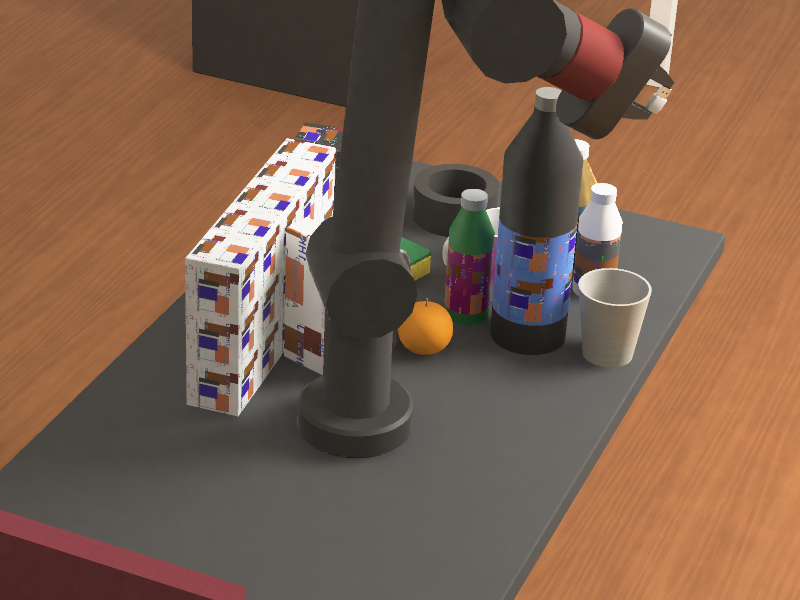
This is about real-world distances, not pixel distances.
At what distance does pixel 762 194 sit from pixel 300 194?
1938mm

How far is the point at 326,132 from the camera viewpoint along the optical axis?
100.06 inches

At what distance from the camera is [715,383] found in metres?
3.462

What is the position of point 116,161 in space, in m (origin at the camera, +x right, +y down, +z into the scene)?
(-0.555, -0.271, 4.047)

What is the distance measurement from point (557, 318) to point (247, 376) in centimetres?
36.9

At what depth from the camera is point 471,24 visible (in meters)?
1.916

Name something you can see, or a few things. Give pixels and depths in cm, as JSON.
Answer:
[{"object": "plug", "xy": [658, 99], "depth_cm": 210.5}]

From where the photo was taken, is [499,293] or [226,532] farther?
[499,293]

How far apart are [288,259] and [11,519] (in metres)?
0.948

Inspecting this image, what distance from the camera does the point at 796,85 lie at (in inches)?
176.63

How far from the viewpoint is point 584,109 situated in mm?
2050

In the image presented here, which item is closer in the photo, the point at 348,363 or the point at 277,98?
the point at 348,363

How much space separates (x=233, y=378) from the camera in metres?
2.214

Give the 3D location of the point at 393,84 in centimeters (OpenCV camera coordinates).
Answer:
(-0.6, -20.7, 198.7)

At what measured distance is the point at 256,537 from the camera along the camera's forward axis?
6.758 feet

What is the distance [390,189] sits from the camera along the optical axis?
2.047 m

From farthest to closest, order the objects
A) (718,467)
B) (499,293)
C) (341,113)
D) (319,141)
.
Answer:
(341,113), (718,467), (319,141), (499,293)

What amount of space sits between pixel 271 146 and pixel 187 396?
1.929 m
